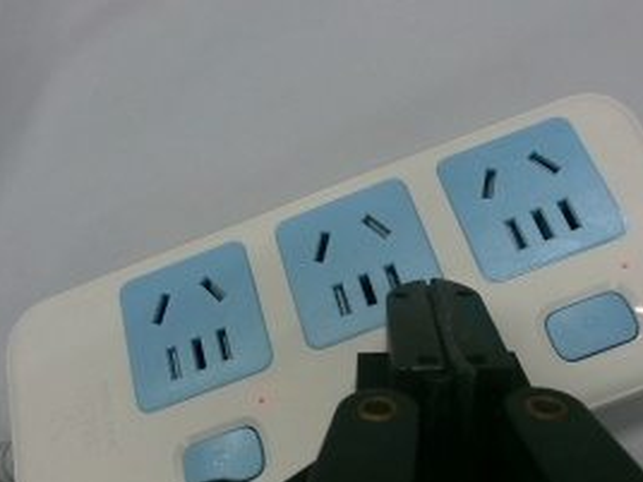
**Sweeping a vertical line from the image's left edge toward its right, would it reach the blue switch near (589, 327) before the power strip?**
no

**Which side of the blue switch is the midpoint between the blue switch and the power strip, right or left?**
left

